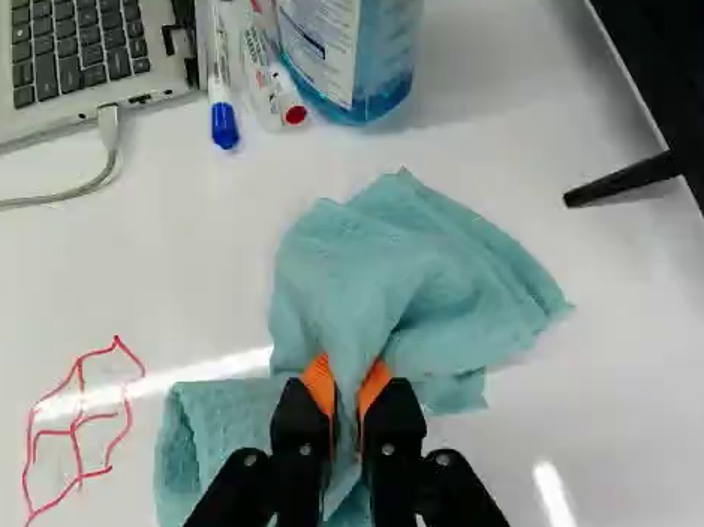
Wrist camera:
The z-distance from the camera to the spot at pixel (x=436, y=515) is 11 cm.
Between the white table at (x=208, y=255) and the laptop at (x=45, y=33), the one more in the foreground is the white table.
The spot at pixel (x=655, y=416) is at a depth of 20 cm.
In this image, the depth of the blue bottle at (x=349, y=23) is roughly 20 cm.
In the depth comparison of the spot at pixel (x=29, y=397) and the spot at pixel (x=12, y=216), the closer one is the spot at pixel (x=29, y=397).
